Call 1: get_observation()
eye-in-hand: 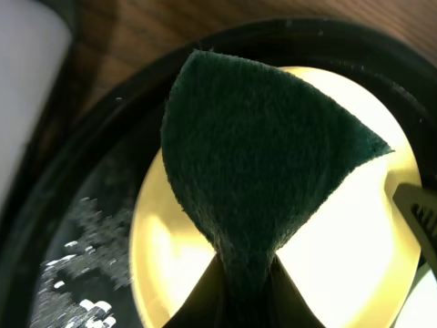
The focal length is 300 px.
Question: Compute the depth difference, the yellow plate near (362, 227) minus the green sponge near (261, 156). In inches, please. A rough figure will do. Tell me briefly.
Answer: Roughly 5 inches farther from the camera.

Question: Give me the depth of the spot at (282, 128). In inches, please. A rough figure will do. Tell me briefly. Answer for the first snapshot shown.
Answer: The depth is 3 inches.

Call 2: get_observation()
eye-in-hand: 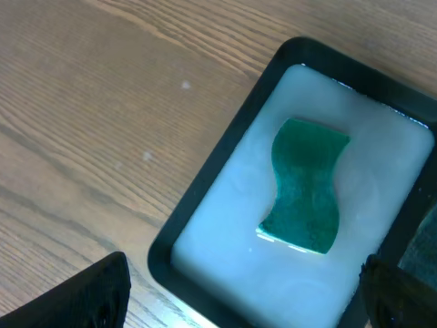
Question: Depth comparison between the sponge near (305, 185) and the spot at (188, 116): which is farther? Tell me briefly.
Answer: Looks like the spot at (188, 116).

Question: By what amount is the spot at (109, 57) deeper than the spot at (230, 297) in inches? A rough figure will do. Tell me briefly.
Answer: The spot at (109, 57) is farther by 3 inches.

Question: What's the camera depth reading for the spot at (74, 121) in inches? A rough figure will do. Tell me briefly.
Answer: Depth: 14 inches.

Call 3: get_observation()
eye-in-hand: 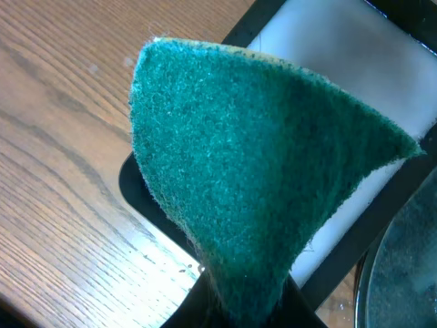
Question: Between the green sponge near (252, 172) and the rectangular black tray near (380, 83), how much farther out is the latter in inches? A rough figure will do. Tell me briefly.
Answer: The rectangular black tray near (380, 83) is 7 inches farther back.

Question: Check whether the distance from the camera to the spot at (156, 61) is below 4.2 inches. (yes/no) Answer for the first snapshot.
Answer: No

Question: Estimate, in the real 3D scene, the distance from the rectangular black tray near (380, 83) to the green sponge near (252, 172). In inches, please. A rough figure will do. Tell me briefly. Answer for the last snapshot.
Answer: Around 10 inches.

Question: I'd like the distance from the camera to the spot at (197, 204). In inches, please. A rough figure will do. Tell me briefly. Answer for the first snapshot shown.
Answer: Close to 3 inches.

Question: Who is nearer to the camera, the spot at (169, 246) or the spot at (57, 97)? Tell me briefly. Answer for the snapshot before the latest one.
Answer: The spot at (169, 246) is in front.

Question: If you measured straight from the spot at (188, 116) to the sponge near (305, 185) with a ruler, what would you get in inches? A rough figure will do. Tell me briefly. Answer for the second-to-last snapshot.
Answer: Close to 6 inches.

